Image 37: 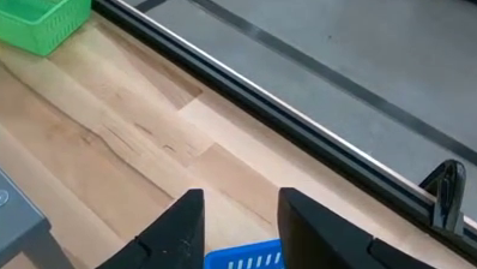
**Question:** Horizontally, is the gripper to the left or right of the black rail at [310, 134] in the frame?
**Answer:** left

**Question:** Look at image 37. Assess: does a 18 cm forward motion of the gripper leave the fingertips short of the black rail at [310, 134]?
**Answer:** yes

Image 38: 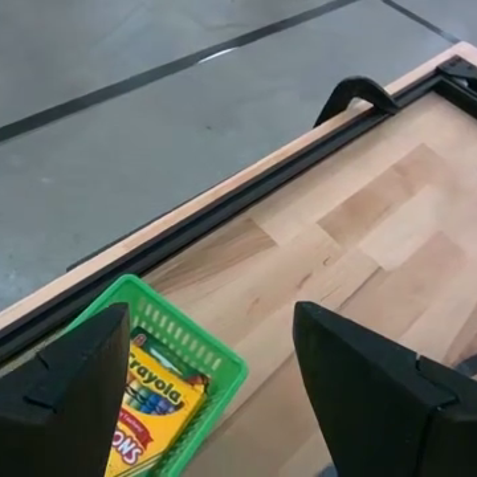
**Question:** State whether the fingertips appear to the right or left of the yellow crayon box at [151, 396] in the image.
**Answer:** right

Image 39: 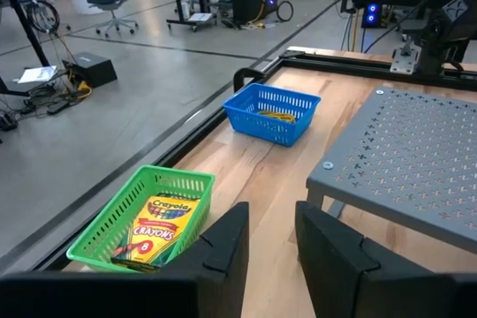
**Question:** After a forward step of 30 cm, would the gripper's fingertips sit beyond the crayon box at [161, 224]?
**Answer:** yes

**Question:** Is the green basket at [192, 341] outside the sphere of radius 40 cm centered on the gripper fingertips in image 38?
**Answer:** no

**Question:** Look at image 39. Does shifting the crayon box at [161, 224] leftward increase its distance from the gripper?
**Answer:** yes

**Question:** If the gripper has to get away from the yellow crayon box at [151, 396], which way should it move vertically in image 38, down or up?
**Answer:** up

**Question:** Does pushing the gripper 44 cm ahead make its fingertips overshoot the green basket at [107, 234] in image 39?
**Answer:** yes

